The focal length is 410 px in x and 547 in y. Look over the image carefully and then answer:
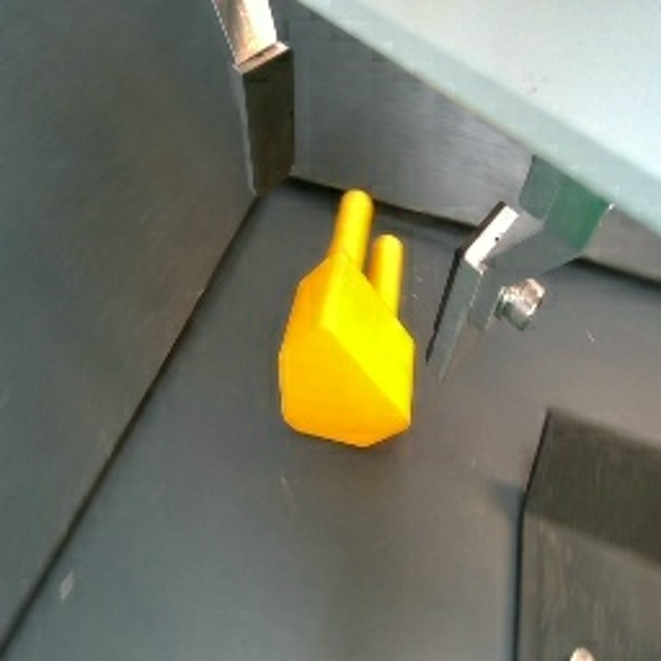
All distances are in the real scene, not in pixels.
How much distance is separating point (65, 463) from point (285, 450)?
0.108 metres

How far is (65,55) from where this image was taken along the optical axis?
22.3 centimetres

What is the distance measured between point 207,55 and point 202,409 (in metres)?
0.195

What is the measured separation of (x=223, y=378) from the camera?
24.2 cm

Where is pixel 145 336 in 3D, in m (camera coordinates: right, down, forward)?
(-0.102, 0.002, 0.233)

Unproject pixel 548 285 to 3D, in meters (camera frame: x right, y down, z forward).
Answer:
(0.154, -0.025, 0.274)

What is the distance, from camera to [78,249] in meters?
0.214

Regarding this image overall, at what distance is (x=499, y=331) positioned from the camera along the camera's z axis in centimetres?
25.6

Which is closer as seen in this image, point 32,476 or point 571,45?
point 571,45

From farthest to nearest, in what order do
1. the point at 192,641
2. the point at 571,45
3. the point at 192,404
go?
the point at 192,404
the point at 192,641
the point at 571,45

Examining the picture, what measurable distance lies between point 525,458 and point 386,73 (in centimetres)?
21.7

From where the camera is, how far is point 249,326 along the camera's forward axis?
26.1cm

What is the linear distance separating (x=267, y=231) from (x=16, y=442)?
0.182 metres

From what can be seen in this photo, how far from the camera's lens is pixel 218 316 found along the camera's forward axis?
26.5cm

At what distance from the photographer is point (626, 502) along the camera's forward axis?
0.598ft

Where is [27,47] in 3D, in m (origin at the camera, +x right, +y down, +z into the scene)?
(-0.155, -0.112, 0.210)

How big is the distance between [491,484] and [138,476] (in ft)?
0.611

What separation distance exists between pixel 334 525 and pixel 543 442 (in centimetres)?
10.4

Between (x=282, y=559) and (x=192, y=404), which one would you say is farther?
(x=192, y=404)

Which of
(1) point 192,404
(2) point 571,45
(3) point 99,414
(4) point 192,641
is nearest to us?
(2) point 571,45

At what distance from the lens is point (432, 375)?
0.241 meters

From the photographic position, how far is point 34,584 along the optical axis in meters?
0.182

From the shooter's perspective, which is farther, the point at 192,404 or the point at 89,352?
the point at 192,404
